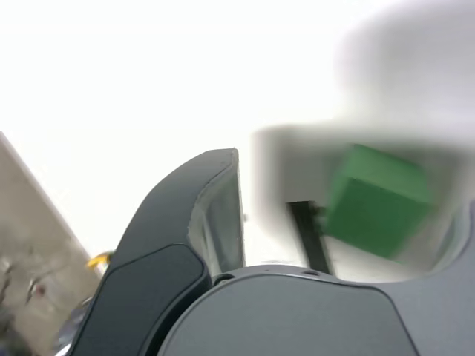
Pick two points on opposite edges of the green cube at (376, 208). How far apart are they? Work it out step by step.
Actual size ≈ 5.3 cm
Edge pixels: (361, 247), (397, 158)
Apparent size = √((397 - 361)² + (247 - 158)²) = 96 px
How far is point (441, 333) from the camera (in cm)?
4.9
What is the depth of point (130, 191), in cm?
26.7
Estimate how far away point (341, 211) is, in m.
0.15
